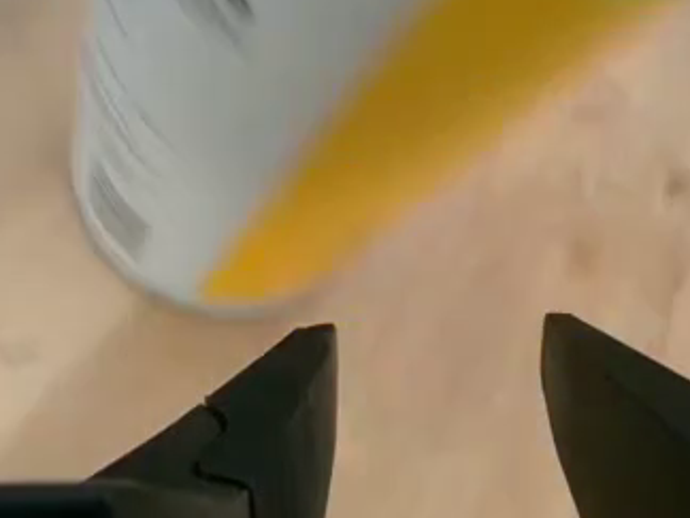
In camera coordinates, the canister located at (322, 41) has a depth of 9.7 cm.
From the camera's viewpoint, the closer of the spot at pixel (260, 156) and the spot at pixel (11, 158) is the spot at pixel (260, 156).
As the crow flies, the spot at pixel (260, 156) to the canister located at (322, 41) is 4.0 cm.
